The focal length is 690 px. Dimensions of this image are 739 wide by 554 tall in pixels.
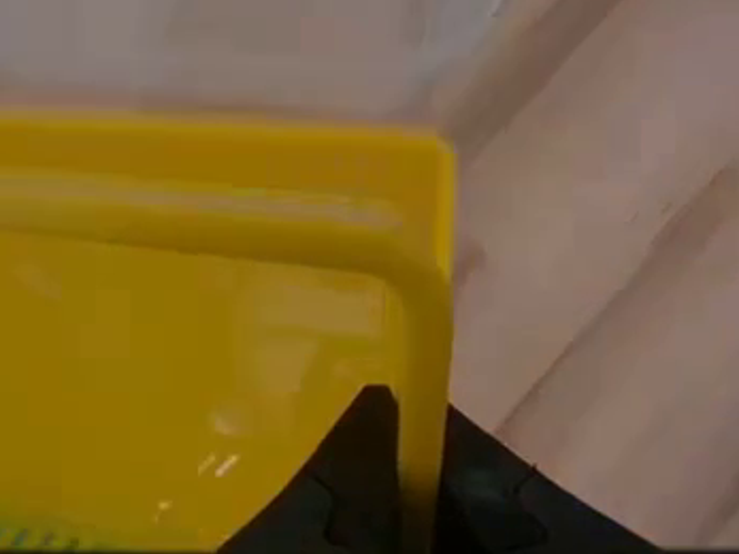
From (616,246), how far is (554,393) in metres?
0.09

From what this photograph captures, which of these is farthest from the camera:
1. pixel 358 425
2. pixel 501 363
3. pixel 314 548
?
pixel 501 363

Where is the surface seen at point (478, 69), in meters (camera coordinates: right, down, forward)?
(0.062, -0.120, 0.407)

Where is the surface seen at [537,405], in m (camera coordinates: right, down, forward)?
(0.097, 0.075, 0.402)

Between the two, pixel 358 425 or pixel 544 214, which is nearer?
pixel 358 425

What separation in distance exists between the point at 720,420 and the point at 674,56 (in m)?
0.21

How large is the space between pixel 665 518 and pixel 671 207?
0.596 feet

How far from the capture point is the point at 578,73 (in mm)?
410

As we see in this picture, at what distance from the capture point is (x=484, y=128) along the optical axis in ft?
1.33

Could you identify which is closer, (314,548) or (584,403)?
(314,548)

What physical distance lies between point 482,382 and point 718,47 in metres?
0.24

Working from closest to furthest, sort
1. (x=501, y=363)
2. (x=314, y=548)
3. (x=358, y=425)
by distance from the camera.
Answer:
(x=314, y=548) → (x=358, y=425) → (x=501, y=363)

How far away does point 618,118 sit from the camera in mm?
410

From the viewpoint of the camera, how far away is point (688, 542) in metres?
0.40

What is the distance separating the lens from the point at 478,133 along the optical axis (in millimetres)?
406

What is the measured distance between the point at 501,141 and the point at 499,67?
0.142ft

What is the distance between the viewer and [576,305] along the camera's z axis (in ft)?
1.33

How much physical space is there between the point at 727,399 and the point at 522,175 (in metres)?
0.18

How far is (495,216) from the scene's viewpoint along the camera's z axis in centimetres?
40.5

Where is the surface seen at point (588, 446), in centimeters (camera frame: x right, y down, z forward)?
(12.7, 9.9, 40.3)

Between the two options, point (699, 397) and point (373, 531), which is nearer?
point (373, 531)

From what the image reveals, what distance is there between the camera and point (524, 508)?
0.07 m

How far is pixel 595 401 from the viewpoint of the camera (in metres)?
0.40
